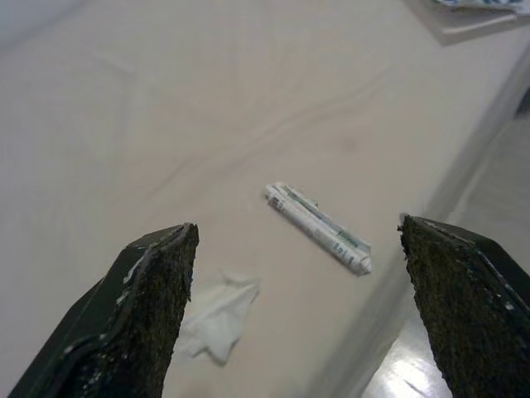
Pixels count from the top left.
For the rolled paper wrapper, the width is 2.9 cm.
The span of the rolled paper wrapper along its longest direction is 15.4 cm.
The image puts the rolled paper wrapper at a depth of 37.9 cm.
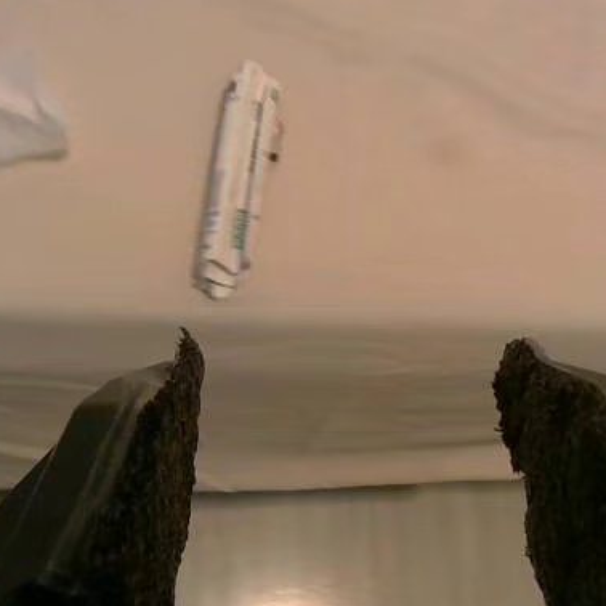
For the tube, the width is 3.1 cm.
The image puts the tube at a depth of 35.8 cm.
